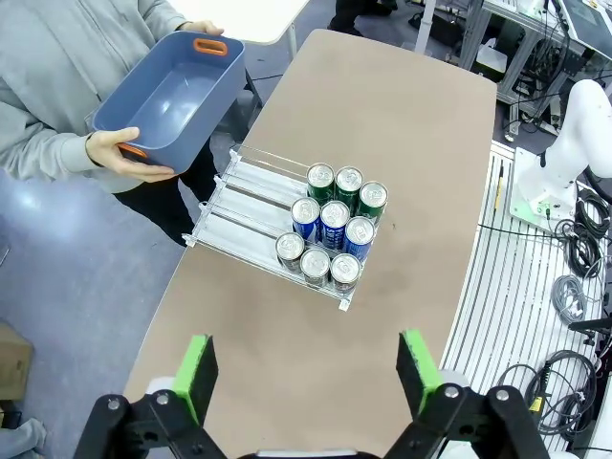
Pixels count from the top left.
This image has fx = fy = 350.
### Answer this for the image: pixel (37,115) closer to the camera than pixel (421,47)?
Yes.

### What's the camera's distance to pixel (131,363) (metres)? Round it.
1.5 m.

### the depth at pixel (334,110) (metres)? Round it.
0.8 m.

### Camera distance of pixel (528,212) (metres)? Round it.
0.9 m.

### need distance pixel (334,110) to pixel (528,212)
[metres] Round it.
0.6 m.

